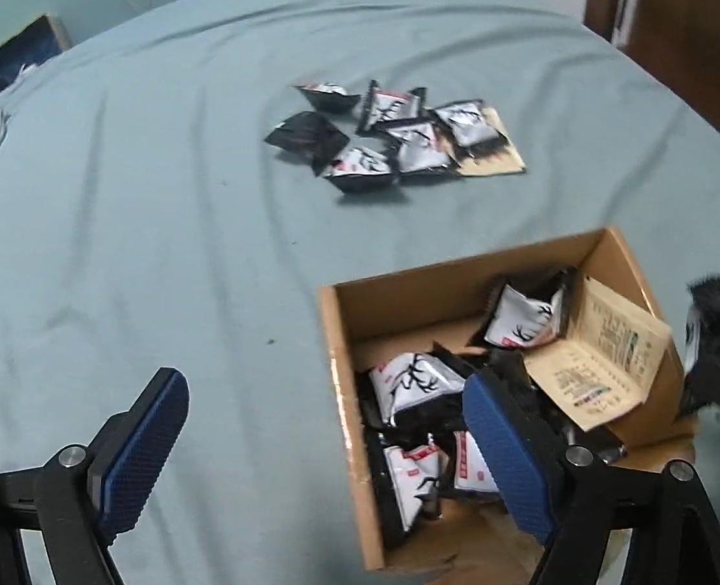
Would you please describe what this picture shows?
A gripper's two blue-padded fingers reach over a pale blue-green cloth, where small wrapped packets lie both loose and inside an open container.

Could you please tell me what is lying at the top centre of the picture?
It is a small group of black and white packets with red markings, with a flat beige piece beside them.

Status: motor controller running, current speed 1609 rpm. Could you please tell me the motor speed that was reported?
1609 rpm.

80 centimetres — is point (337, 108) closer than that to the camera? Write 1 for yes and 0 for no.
1

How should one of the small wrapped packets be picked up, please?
Gently, without crushing or tearing it.

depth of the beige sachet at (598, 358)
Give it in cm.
The depth is 21.7 centimetres.

